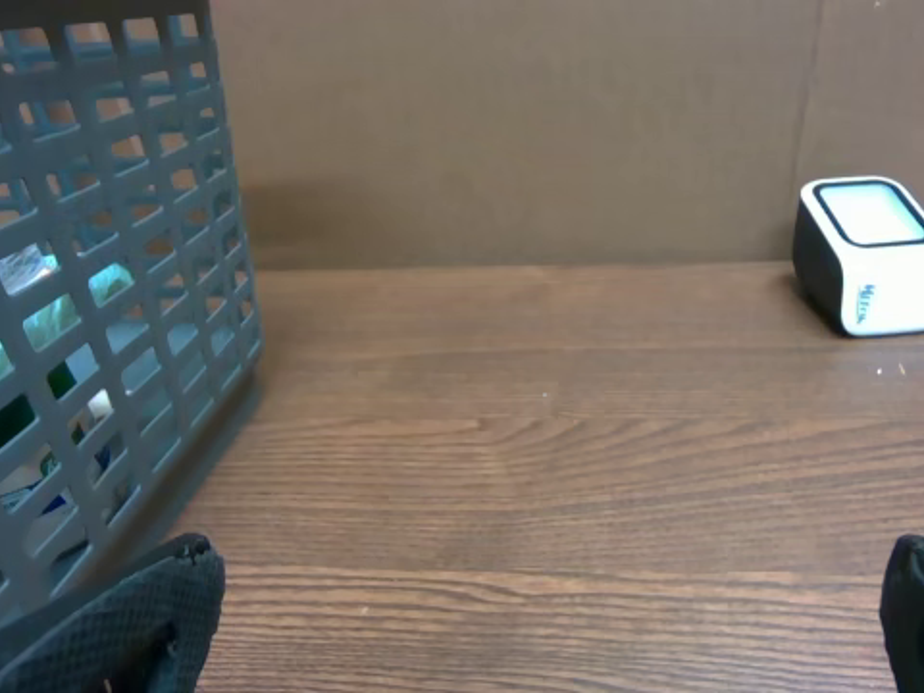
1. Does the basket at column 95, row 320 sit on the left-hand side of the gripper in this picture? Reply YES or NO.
YES
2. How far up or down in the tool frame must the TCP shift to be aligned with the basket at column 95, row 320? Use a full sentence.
The TCP, moving up or down in the tool frame to center on the basket at column 95, row 320, needs to go 0.032 m down.
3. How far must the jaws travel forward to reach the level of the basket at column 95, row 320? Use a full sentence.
Projected onto the approach axis, the distance from the fingertips to the basket at column 95, row 320 comes to 0.167 m.
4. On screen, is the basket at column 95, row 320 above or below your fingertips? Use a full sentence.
In the picture, the basket at column 95, row 320 is above the fingertips.
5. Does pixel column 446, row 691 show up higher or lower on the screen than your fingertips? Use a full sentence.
In the photo, pixel column 446, row 691 appears lower than the fingertips.
